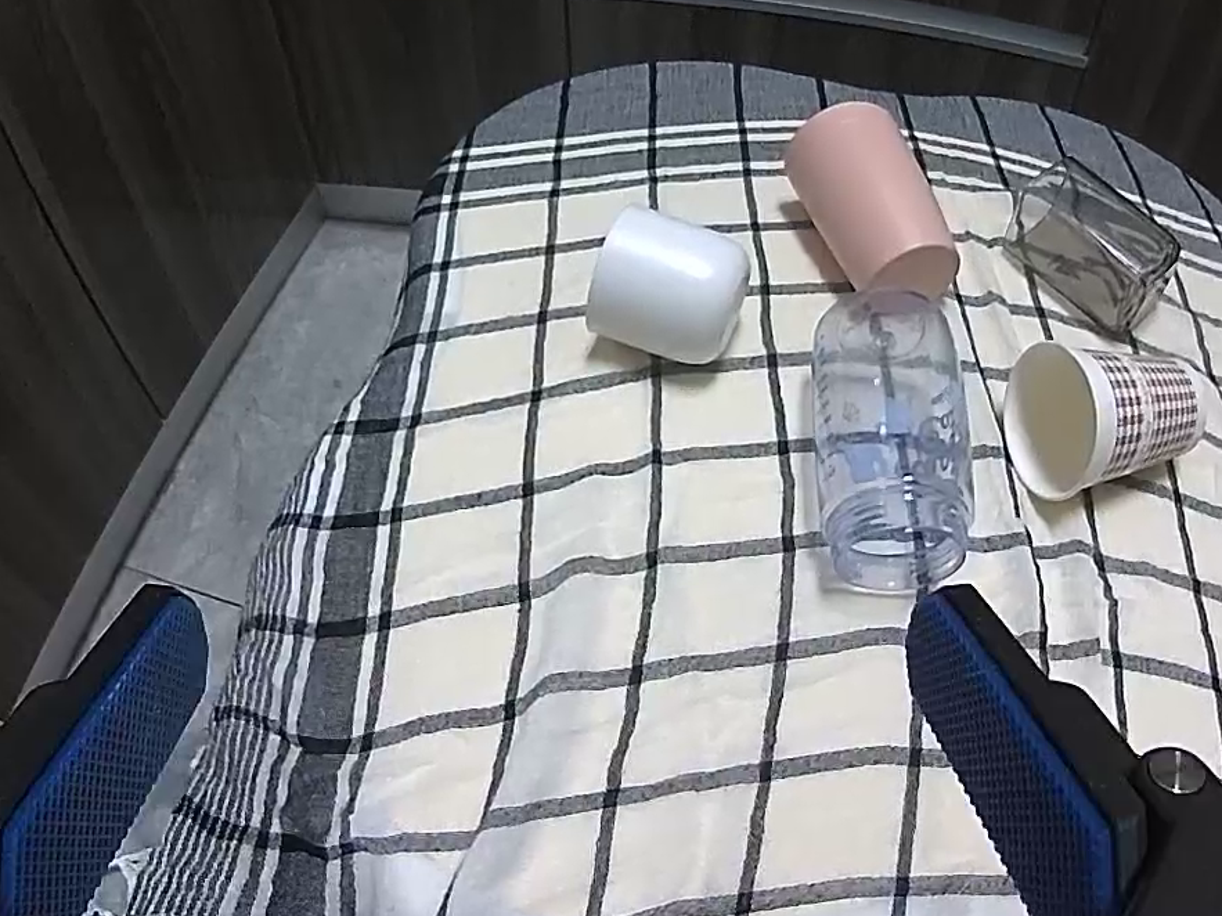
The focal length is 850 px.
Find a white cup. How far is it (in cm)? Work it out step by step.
Location: (667, 287)
Endpoints: (594, 265), (742, 311)
Apparent size = sqrt((742 - 594)^2 + (311 - 265)^2) = 155 px
Real size: about 7.0 cm
Depth = focal length * real size / apparent size = 850 * 7.0 / 155 = 38.4 cm
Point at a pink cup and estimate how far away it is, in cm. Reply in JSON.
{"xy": [869, 215], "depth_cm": 41.1}
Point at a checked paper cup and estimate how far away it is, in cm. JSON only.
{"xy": [1105, 418], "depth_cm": 30.5}
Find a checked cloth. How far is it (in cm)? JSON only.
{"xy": [637, 740], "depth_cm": 29.4}
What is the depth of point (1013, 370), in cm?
36.6
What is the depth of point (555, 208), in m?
0.504
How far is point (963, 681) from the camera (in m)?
0.091
